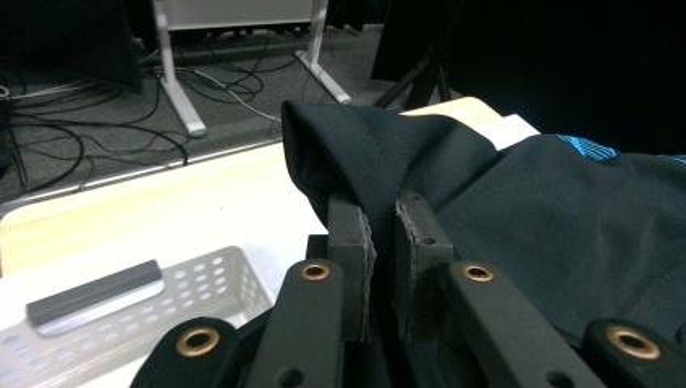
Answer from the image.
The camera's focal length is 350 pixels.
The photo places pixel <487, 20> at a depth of 137 centimeters.
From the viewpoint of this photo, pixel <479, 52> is 144 centimeters away.
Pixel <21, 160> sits 117 centimeters from the camera.
